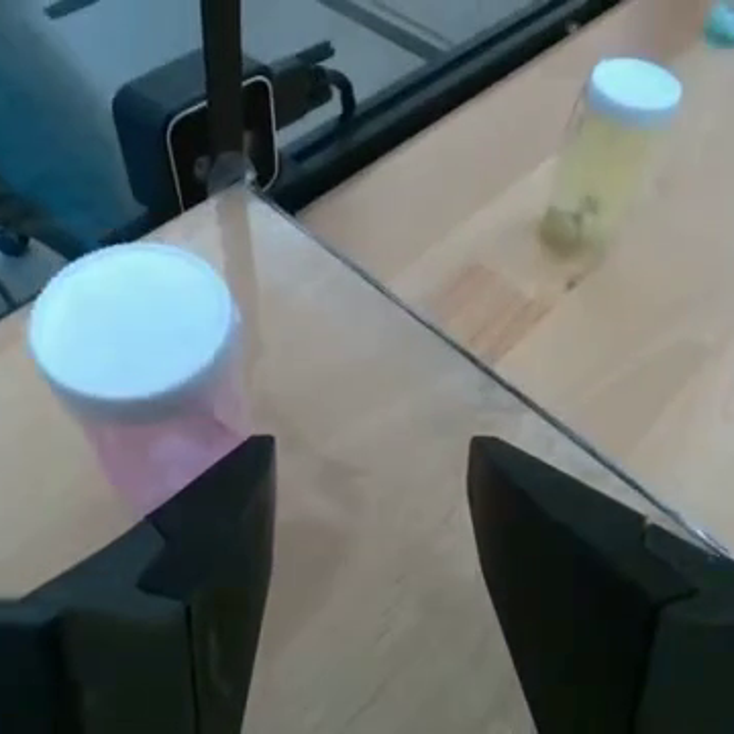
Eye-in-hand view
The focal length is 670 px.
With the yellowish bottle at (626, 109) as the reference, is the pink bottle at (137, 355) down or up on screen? Down.
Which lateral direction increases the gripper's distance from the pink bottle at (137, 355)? Right.
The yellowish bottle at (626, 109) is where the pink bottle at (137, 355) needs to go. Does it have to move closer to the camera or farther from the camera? Farther.
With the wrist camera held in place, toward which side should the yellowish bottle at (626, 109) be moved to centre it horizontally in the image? Left.
